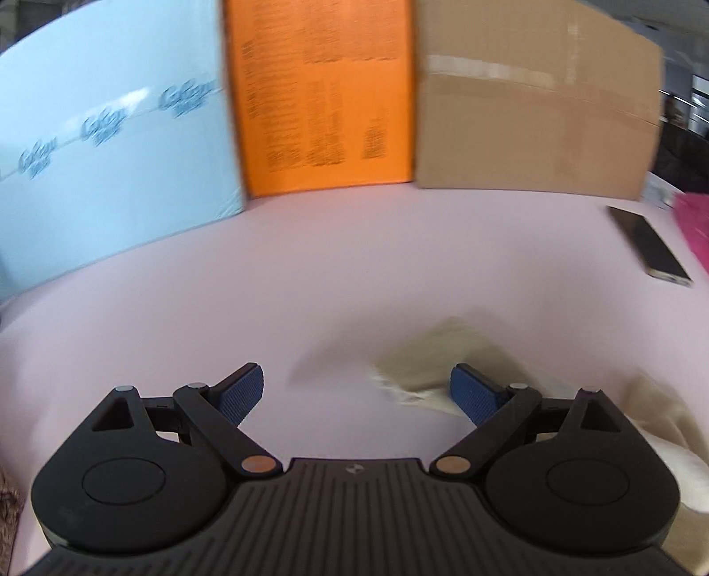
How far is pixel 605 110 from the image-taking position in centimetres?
30.5

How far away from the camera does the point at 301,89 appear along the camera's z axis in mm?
316

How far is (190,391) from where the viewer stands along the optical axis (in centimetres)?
9.1

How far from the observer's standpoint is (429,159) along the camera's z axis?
1.169 ft

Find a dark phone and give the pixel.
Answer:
(648,248)

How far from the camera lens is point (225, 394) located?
101 millimetres

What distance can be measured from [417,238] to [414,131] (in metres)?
0.168

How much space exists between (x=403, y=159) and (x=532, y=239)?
0.188 meters

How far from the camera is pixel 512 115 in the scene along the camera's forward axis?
0.321m

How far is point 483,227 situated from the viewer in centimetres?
28.5

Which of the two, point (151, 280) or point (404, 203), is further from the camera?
point (404, 203)

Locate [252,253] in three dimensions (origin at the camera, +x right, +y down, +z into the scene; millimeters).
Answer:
(-83, -30, 261)

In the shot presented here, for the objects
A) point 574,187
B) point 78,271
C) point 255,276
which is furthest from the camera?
point 574,187

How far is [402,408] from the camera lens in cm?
13.8

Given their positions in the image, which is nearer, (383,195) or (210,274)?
(210,274)

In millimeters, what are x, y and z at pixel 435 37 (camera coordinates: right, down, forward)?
(85, -264, 267)

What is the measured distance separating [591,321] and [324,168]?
1.056ft

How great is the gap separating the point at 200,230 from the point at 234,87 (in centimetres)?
16.6
